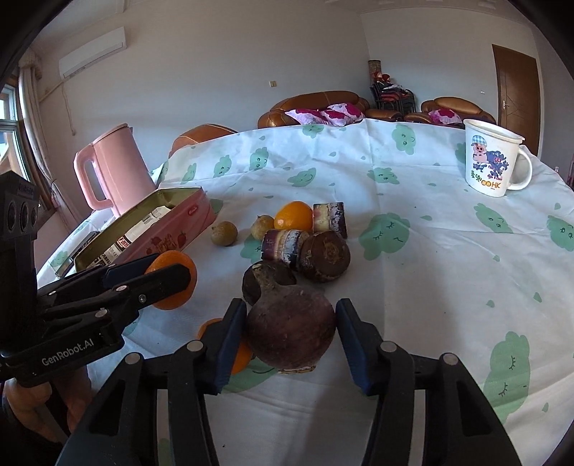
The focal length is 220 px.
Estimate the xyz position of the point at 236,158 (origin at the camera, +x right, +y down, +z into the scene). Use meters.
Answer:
(-0.116, -0.193, 0.442)

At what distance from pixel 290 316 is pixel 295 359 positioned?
2.2 centimetres

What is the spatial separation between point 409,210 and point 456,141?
0.778 ft

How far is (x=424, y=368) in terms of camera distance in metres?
0.063

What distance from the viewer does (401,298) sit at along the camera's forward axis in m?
0.137

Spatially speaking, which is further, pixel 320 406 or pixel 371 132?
pixel 371 132

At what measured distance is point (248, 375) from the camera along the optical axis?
0.388 feet

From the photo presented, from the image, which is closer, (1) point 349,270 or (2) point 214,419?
(2) point 214,419

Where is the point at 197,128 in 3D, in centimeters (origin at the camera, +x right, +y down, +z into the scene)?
(-66.2, -84.7, 131.2)

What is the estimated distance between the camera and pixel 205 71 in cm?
179.4

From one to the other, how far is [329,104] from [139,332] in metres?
3.341

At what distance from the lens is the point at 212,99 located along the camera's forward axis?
203.0 centimetres

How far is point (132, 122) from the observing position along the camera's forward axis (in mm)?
1588

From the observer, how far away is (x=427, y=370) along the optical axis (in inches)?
2.42

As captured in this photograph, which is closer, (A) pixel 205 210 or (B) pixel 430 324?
(B) pixel 430 324

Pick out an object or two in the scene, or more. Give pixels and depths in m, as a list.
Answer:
- pink kettle (115, 172): 0.376 m
- dark purple beet (291, 333): 0.095 m

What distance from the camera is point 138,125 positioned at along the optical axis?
1657 mm

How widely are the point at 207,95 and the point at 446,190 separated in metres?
2.674
